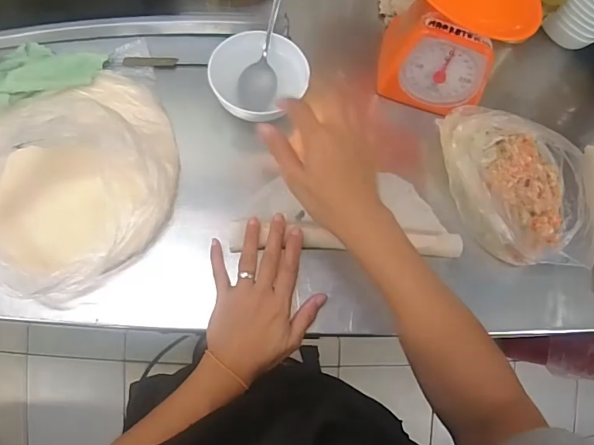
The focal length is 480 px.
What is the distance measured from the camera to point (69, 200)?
46.2cm

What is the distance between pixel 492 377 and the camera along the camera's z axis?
0.318 meters

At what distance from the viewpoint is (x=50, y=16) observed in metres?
0.503

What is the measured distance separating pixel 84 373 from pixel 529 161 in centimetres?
123.6

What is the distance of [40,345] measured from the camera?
3.945 ft

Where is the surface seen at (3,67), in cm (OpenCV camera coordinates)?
(-33.9, -19.5, 46.5)

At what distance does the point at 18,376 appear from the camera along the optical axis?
1186 millimetres

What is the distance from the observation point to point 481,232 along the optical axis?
1.671 feet

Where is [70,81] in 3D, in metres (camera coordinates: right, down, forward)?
(-0.256, -0.171, 0.489)

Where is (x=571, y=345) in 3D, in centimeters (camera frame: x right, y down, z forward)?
(66.1, 26.8, 95.9)

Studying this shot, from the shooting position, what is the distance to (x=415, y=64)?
506 millimetres

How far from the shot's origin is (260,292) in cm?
44.8

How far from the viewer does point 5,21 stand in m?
0.490
